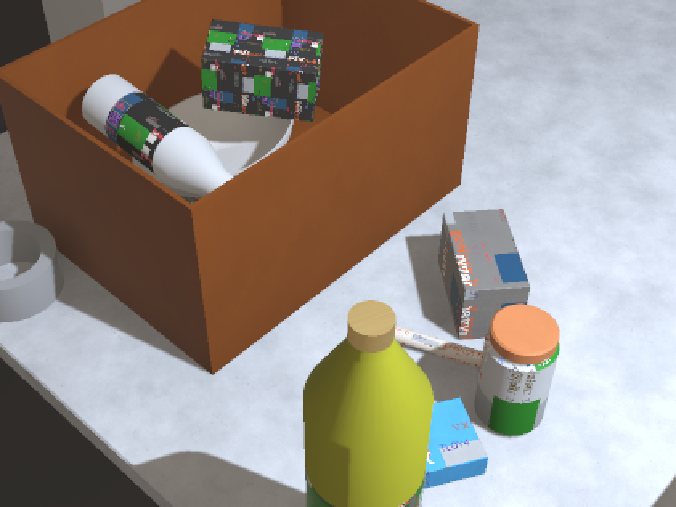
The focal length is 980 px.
Question: Give me the depth of the bottle @ x=365, y=464. Report lengths in cm.
Answer: 64.5 centimeters

Question: When you look at this picture and think about how far things are from the camera, which would you say is nearer, the marker @ x=439, y=347 or the spot at x=240, y=143?
Answer: the marker @ x=439, y=347

Question: Estimate depth: the spot at x=251, y=193. Report lengths in cm.
Answer: 87.0 centimeters

Question: Which one is deeper in the image, the spot at x=93, y=71 or the spot at x=514, y=395?
Answer: the spot at x=93, y=71

